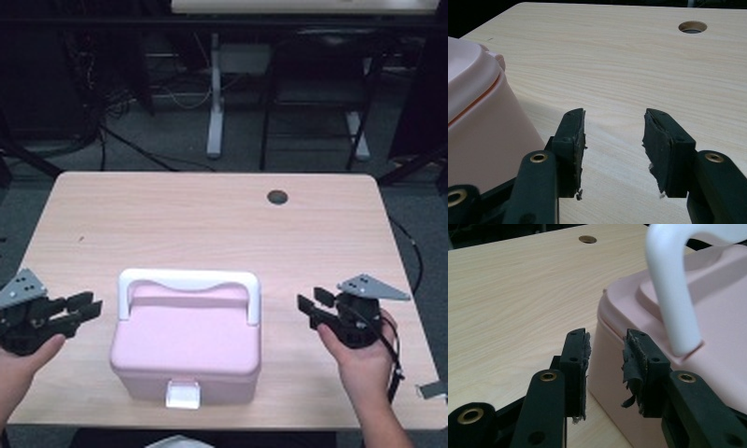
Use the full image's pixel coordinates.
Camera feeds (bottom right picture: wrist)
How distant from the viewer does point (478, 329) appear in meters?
0.291

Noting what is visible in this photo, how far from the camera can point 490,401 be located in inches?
8.92

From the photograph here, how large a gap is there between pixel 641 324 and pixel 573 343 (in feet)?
0.213

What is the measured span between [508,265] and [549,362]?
0.259 metres

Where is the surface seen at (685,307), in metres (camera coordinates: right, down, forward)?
(0.054, -0.018, 0.127)

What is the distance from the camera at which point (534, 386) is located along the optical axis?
6.5cm

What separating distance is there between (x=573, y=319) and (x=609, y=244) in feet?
1.008

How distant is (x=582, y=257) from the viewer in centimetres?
47.4

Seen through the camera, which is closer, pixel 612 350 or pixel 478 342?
pixel 612 350

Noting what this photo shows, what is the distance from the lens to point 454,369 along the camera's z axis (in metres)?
0.246

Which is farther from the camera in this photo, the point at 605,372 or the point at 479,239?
the point at 479,239

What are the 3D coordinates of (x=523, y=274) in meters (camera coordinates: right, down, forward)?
(-0.149, -0.123, 0.397)

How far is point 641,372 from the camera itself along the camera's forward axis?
3.24 inches

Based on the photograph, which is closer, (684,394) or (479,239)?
(684,394)

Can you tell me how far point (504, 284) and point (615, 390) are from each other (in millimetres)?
297

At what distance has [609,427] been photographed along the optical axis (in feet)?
0.756

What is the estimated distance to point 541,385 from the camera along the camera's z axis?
2.59 inches
